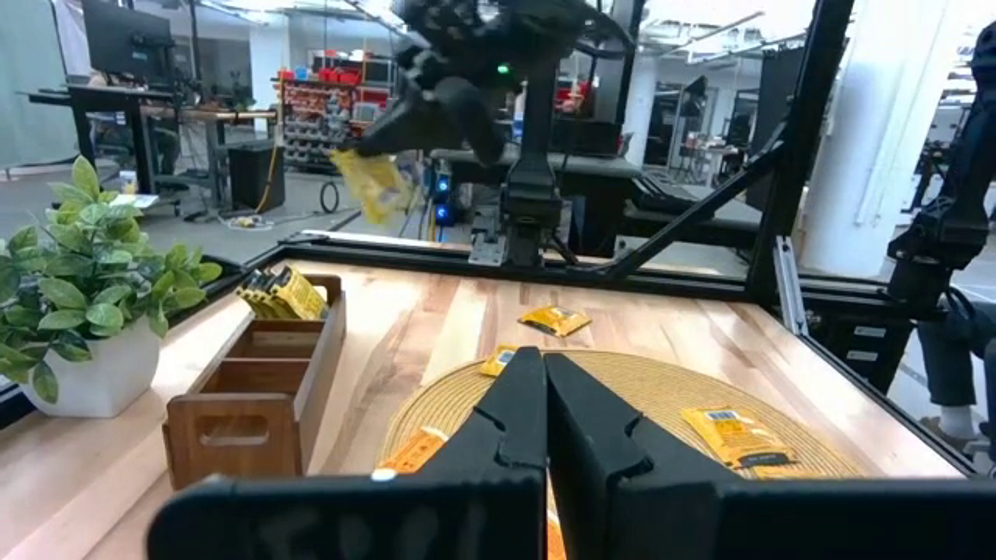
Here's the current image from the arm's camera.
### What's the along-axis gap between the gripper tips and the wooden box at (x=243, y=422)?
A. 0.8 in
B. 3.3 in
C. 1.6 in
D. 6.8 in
D

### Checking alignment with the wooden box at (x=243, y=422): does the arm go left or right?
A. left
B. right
A

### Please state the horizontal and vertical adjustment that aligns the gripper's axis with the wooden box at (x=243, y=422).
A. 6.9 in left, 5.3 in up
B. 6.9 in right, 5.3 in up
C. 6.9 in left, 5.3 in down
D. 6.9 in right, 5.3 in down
C

